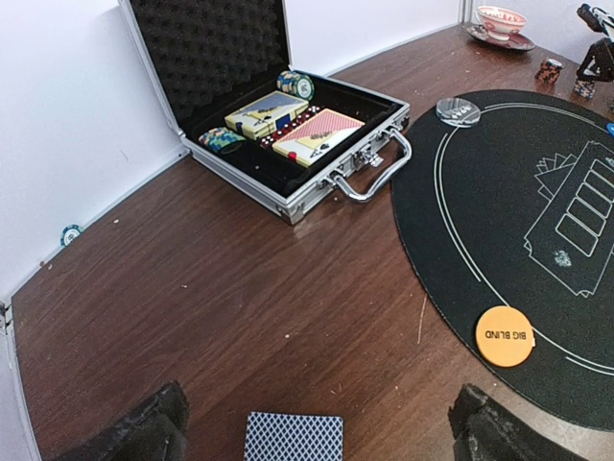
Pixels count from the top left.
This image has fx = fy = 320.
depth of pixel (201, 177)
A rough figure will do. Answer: 37 centimeters.
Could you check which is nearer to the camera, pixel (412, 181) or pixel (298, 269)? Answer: Pixel (298, 269).
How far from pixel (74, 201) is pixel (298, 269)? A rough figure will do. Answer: 33 centimeters.
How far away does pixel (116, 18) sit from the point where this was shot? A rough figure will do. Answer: 26 centimeters.
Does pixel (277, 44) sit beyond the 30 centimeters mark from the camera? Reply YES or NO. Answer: YES.
